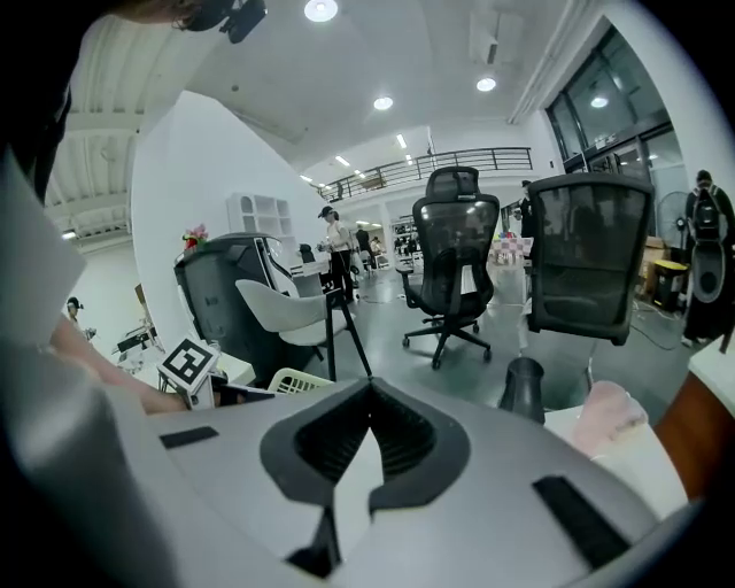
Operator: Locate a plastic basket and estimate the distance from the camera (feet).
Robot: (300, 381), 0.8 ft
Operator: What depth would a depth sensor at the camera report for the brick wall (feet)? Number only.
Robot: No brick wall in view.
